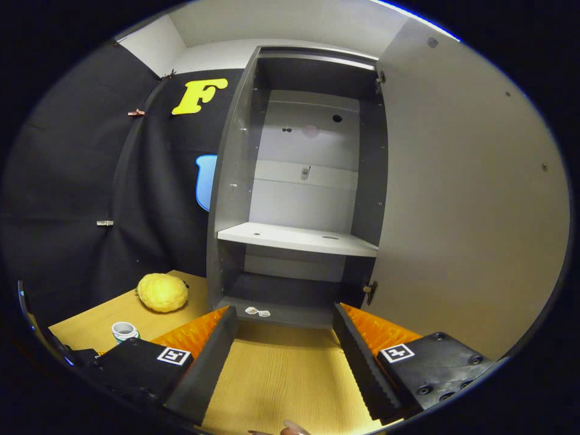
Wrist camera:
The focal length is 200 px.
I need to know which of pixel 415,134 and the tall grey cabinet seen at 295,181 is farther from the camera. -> tall grey cabinet seen at 295,181
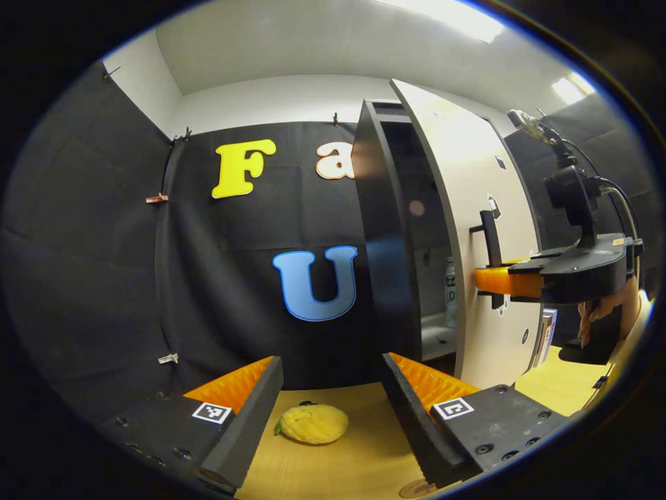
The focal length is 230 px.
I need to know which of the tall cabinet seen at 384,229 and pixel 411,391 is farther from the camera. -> tall cabinet seen at 384,229
